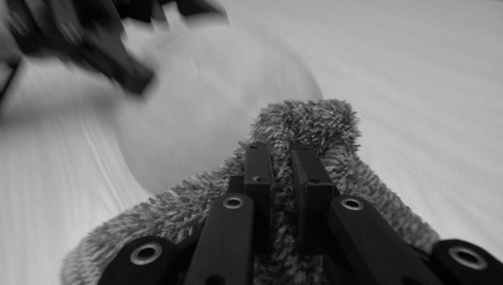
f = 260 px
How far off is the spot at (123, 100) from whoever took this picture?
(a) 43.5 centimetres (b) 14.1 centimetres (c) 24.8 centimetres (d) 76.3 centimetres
(b) 14.1 centimetres
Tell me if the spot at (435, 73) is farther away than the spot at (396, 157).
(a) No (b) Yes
(b) Yes
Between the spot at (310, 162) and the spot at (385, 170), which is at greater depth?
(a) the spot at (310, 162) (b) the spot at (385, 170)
(b) the spot at (385, 170)
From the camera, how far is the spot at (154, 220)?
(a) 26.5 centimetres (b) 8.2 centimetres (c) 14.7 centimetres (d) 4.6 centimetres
(b) 8.2 centimetres
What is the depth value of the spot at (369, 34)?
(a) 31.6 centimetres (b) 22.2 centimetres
(a) 31.6 centimetres
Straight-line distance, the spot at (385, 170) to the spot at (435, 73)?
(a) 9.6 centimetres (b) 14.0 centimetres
(b) 14.0 centimetres
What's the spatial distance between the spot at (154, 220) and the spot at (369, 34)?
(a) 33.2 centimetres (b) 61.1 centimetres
(a) 33.2 centimetres
